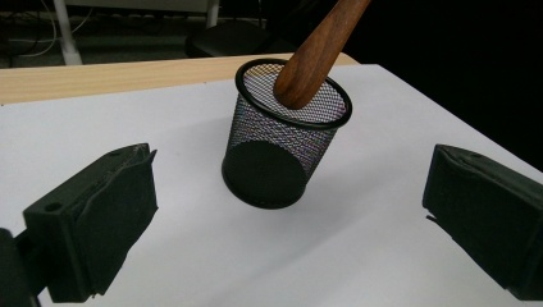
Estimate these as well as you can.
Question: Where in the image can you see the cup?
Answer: <275, 154>

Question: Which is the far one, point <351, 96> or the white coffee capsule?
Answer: There isn't a white coffee capsule in this view.

